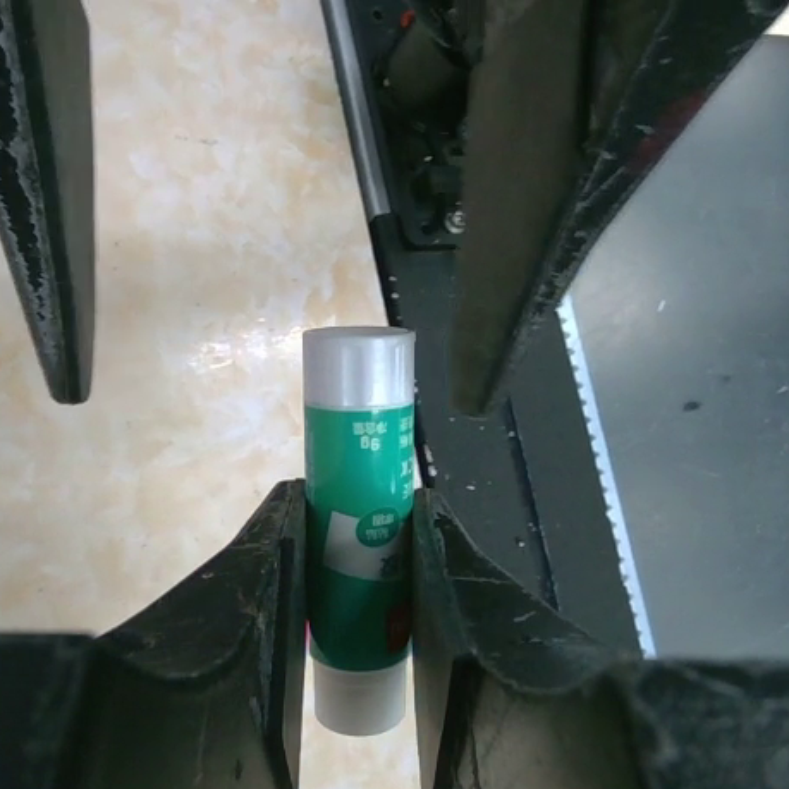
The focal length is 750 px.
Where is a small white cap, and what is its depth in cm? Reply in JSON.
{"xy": [358, 697], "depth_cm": 13.2}
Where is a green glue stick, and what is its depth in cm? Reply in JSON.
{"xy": [358, 356], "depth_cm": 12.0}
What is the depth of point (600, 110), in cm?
9.2
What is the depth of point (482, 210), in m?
0.125
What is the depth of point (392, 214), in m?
0.432
